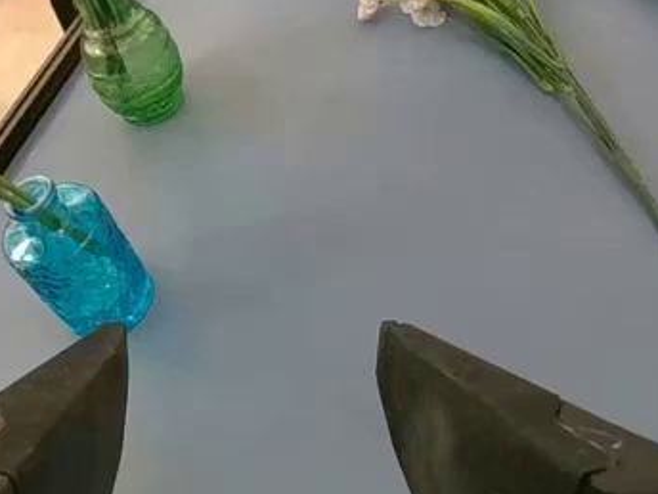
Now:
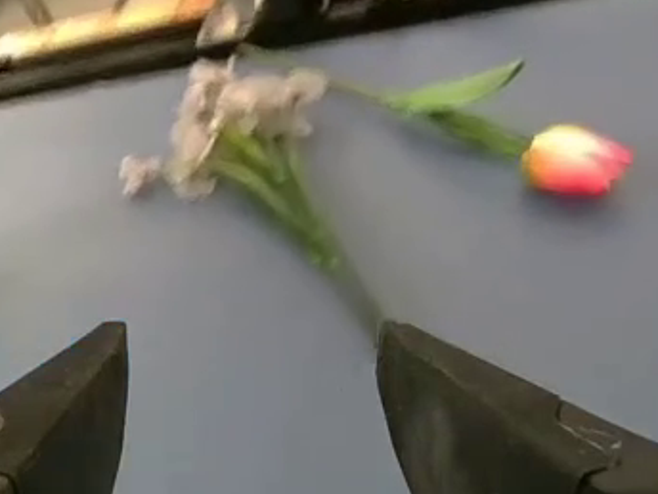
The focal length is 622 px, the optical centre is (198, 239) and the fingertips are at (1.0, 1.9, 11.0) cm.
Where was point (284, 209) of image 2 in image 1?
[523, 44]
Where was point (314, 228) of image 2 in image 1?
[553, 63]
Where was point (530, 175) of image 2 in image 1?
out of view
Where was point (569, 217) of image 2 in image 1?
out of view
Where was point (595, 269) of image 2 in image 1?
out of view
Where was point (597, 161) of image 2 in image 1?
out of view
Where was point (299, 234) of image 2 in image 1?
[534, 66]
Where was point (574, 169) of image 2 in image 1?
out of view
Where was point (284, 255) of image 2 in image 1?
[517, 84]
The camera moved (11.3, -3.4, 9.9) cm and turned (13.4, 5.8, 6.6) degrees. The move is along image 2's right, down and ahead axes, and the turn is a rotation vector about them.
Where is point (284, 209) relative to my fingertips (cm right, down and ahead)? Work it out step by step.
Same point in image 1: (523, 44)
Lens distortion: small
With the camera's turn undone = (523, 44) rotated by (-13.4, -5.8, -6.6) degrees = (419, 171)
Shift in x = 419 - 284 = 135 px
Pixels from centre = 419 - 198 = 221 px
Depth = (focal length * move right - pixels from centre * move ahead) / shift = (622 * 11.3 - 221 * 9.9) / 135 = (7028.6 - 2187.9) / 135 = 4840.7 / 135 = 35.9 cm
Right of the camera = (x - centre x) * depth / focal length = (284 - 198) * 35.9 / 622 = 5.0 cm
Down from the camera = (y - centre y) * depth / focal length = (209 - 239) * 35.9 / 622 = -1.7 cm
Offset = (right, down, depth) - fingertips = (5.0, -1.7, 35.9) - (1.0, 1.9, 11.0) = (4.0, -3.6, 24.9) cm
If I closed now, would that point be between the fingertips? no
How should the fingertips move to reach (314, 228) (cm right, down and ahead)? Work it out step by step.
Same point in image 1: (553, 63)
Lens distortion: small
With the camera's turn undone = (553, 63) rotated by (-13.4, -5.8, -6.6) degrees = (449, 185)
Shift in x = 449 - 314 = 135 px
Pixels from centre = 449 - 198 = 251 px
Depth = (focal length * move right - pixels from centre * move ahead) / shift = (622 * 11.3 - 251 * 9.9) / 135 = (7028.6 - 2484.9) / 135 = 4543.7 / 135 = 33.7 cm
Right of the camera = (x - centre x) * depth / focal length = (314 - 198) * 33.7 / 622 = 6.3 cm
Down from the camera = (y - centre y) * depth / focal length = (228 - 239) * 33.7 / 622 = -0.6 cm
Offset = (right, down, depth) - fingertips = (6.3, -0.6, 33.7) - (1.0, 1.9, 11.0) = (5.3, -2.5, 22.7) cm
If I closed now, would that point be between the fingertips? no
